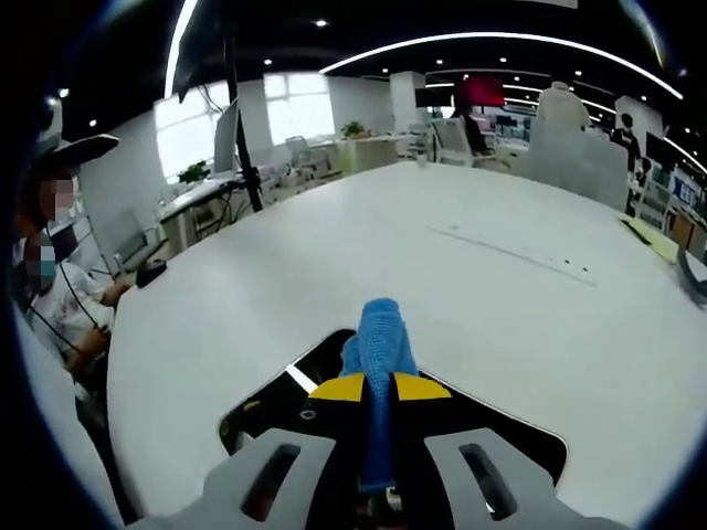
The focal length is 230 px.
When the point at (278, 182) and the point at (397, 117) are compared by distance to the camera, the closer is the point at (278, 182).
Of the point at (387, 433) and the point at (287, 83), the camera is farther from the point at (287, 83).
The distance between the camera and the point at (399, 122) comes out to 16.9 feet.
